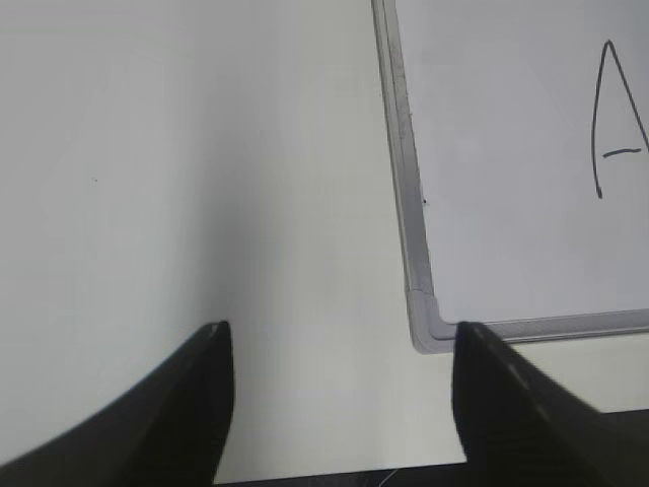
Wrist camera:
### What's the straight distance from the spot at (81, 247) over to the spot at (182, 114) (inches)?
~5.5 inches

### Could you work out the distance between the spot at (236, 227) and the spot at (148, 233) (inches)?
~2.9 inches

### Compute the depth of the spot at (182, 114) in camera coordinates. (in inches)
~17.4 inches

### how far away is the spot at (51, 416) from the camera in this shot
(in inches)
~15.1 inches

